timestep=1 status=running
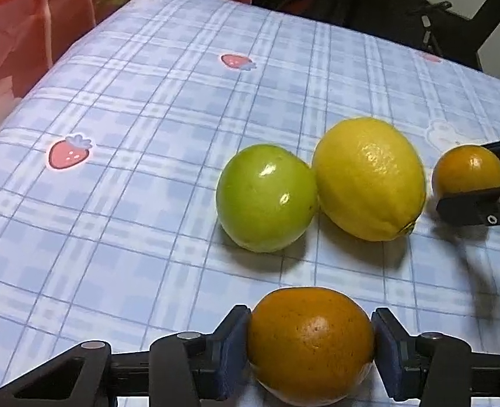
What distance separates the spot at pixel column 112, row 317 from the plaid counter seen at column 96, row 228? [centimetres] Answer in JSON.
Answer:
{"answer_cm": 4.7}
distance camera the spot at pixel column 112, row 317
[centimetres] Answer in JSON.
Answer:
{"answer_cm": 16.0}
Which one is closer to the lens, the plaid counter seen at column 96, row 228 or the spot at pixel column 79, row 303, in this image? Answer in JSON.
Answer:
{"answer": "spot at pixel column 79, row 303"}
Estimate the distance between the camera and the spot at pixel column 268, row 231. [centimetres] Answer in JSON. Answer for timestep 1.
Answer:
{"answer_cm": 17.1}
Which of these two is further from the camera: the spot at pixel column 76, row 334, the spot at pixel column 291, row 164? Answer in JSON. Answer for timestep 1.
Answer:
{"answer": "spot at pixel column 291, row 164"}
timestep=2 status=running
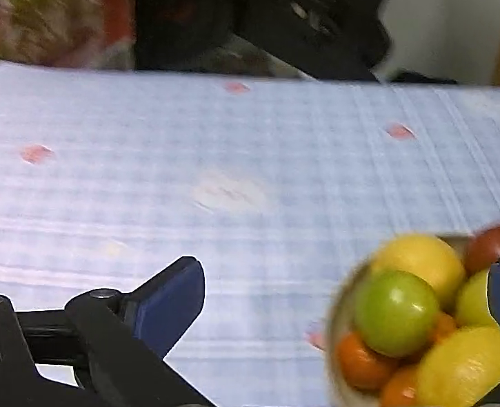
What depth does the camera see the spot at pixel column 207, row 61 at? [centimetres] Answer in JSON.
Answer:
{"answer_cm": 120.2}
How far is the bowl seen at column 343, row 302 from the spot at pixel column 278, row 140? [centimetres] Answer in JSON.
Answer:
{"answer_cm": 15.7}
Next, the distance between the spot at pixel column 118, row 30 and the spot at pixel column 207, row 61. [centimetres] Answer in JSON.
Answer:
{"answer_cm": 23.4}
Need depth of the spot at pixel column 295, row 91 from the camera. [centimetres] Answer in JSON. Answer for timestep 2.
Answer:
{"answer_cm": 45.6}
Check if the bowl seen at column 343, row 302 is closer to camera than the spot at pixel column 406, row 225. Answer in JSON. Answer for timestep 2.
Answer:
{"answer": true}
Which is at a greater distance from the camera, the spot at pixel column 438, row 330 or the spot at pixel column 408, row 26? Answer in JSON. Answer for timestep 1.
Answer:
{"answer": "spot at pixel column 408, row 26"}
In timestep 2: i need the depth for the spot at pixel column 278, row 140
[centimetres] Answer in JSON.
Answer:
{"answer_cm": 39.6}
